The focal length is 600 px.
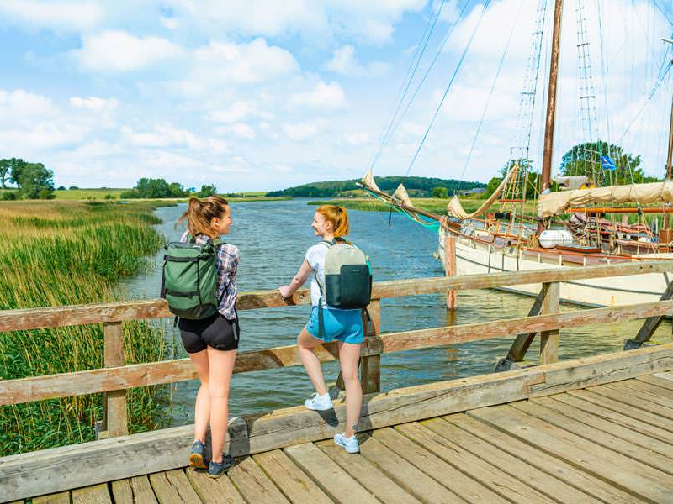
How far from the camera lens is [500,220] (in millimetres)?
30360

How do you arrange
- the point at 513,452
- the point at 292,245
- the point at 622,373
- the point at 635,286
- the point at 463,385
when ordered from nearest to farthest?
the point at 513,452
the point at 463,385
the point at 622,373
the point at 635,286
the point at 292,245

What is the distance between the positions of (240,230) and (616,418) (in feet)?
174

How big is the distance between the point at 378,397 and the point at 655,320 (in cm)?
396

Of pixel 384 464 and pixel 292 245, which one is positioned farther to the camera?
pixel 292 245

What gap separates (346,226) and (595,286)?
17.1m

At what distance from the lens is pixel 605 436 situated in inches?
165

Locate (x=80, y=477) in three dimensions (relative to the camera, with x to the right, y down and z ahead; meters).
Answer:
(-1.47, 1.29, 3.41)

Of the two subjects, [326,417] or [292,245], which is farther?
[292,245]

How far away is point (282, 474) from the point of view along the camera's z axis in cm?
360

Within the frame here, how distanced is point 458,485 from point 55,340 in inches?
221

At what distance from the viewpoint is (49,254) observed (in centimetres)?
1594

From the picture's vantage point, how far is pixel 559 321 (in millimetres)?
5270

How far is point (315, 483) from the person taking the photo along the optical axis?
137 inches

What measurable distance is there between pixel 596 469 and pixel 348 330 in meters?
1.75

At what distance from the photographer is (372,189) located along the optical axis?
26922 mm

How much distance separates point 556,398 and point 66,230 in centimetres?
2118

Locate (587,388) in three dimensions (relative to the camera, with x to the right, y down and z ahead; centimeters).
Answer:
(222, 121, 526)

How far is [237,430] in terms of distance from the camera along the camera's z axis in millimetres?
3820

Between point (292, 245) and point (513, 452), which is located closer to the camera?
point (513, 452)

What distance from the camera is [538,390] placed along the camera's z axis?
197 inches

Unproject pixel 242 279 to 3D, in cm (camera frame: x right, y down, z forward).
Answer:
(-361, 105, 2291)

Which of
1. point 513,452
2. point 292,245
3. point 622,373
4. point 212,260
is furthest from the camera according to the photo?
point 292,245
